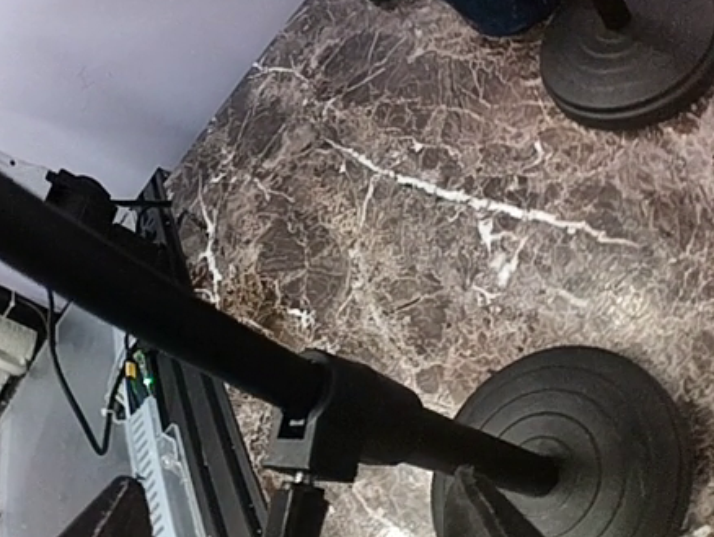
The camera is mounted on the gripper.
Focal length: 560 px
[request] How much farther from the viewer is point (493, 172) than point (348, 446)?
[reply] My estimate is 19.9 cm.
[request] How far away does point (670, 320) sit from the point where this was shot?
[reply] 20.6 cm, roughly.
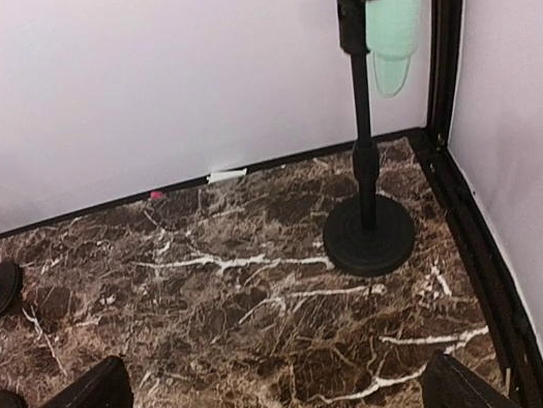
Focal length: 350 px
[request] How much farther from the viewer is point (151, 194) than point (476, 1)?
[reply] My estimate is 24.7 cm.
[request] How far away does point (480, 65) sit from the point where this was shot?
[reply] 35.4 cm, roughly.
